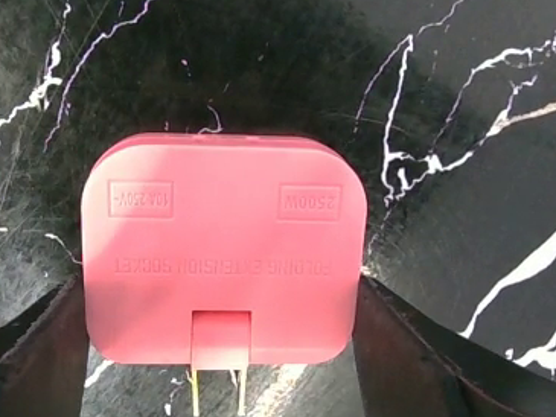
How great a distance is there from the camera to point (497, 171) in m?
0.16

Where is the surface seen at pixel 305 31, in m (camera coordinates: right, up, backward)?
(0.006, 0.042, -0.141)

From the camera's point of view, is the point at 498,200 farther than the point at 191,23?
Yes

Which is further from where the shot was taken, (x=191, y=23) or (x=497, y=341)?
(x=497, y=341)

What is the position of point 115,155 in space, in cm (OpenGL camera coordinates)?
(-3.5, 1.1, -12.5)

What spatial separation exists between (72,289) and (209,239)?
33mm

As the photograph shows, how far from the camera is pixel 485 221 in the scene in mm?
161

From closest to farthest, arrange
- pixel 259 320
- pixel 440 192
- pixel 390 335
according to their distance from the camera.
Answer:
pixel 390 335, pixel 259 320, pixel 440 192

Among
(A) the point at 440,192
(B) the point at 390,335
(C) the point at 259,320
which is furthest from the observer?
(A) the point at 440,192

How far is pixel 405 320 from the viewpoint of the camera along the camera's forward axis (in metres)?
0.11

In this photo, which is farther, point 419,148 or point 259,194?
point 419,148

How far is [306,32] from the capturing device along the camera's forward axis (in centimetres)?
14.1

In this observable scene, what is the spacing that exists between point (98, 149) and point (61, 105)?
1.3 cm

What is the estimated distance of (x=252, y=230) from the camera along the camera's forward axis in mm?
130

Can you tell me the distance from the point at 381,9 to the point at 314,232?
0.181 ft

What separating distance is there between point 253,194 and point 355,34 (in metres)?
0.05

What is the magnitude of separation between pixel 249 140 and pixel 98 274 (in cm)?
4.4

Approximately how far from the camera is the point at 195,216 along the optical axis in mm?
128

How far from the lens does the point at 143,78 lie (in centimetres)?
13.8

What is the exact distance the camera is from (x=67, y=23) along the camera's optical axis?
0.13m

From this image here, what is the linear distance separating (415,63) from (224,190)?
0.189ft

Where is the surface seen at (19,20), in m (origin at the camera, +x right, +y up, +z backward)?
(-0.059, 0.043, -0.131)

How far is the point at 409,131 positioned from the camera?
0.496ft
